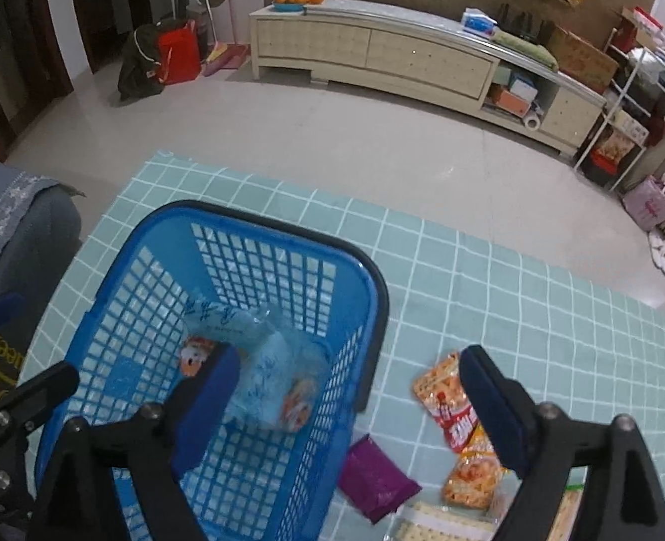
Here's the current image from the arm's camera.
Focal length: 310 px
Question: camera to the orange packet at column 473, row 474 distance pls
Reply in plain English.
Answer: It's 20.1 cm away.

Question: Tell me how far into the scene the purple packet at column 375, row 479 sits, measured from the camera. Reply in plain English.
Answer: Depth: 20.3 cm.

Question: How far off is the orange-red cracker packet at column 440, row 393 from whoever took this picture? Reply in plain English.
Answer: 23.9 cm, roughly.

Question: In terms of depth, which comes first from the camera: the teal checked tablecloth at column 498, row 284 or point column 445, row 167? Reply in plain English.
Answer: The teal checked tablecloth at column 498, row 284 is in front.

